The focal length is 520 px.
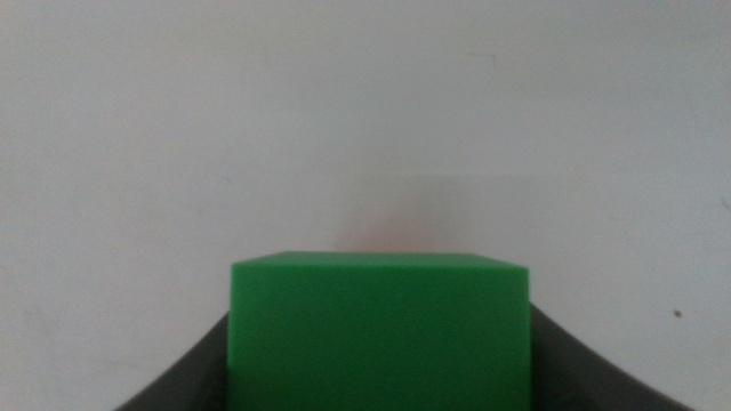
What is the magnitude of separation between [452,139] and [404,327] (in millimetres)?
171

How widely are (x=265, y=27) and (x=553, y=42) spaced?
14.6cm

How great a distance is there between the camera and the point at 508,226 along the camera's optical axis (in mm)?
246

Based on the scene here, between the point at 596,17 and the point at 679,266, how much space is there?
13.2 cm

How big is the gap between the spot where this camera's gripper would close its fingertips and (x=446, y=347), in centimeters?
2.7

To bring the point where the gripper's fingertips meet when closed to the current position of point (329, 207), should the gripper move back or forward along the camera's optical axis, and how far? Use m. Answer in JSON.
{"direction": "forward", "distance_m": 0.123}

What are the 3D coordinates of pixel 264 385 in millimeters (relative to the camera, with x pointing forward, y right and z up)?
(92, -18, -32)

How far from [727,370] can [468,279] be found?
21.7 cm

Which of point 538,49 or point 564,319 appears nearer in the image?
point 564,319

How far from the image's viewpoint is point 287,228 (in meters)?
0.239

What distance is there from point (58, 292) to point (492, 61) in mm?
230

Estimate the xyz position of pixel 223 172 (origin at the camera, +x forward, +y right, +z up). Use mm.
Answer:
(242, -66, 15)

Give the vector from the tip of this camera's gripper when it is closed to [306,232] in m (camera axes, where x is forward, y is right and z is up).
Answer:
(0.120, -0.031, 0.019)

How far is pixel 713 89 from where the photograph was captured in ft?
0.880

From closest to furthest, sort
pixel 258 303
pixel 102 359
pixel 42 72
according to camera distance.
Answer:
pixel 258 303, pixel 102 359, pixel 42 72

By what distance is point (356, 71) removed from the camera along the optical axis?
25.6 centimetres

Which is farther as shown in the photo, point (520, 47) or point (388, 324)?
point (520, 47)

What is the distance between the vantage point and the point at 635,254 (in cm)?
24.8

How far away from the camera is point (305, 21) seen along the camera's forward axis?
0.258m

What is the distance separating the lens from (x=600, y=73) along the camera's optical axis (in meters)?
0.265

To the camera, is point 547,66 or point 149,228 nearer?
point 149,228

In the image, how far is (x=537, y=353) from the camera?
0.306ft

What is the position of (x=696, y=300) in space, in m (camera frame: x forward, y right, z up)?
(0.246, 0.157, -0.045)

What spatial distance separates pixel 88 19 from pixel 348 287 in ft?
0.752

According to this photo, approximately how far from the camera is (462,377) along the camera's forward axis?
95 millimetres

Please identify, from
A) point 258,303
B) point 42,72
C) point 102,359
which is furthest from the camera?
point 42,72

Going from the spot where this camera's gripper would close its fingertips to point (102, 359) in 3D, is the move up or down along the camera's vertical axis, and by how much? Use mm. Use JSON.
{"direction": "down", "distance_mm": 35}
